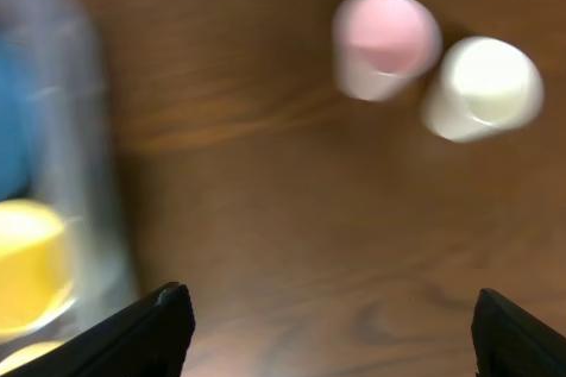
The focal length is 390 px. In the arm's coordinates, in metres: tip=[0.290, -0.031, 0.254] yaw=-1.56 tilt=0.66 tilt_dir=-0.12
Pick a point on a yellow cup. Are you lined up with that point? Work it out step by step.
Yellow cup: pixel (10, 263)
Spot straight below the gripper: (298, 280)
Error right in the image ≈ -0.180 m
Error up in the image ≈ 0.013 m
Image right, in the arm's axes = (cos(yaw), sin(yaw)) = (cos(-1.56), sin(-1.56)) = (0.011, -1.000)
Image up, in the arm's axes = (-sin(yaw), cos(yaw)) = (1.000, 0.011)
Move = error right × image right + error up × image up = -0.180 × (0.011, -1.000) + 0.013 × (1.000, 0.011) = (0.011, 0.180) m
Target = tip + move = (0.290, -0.031) + (0.011, 0.180) = (0.301, 0.149) m
Distance to move = √(0.011² + 0.180²) = 0.180 m
Lined up (within 0.02 m)? 0.180 ≥ 0.02, so no
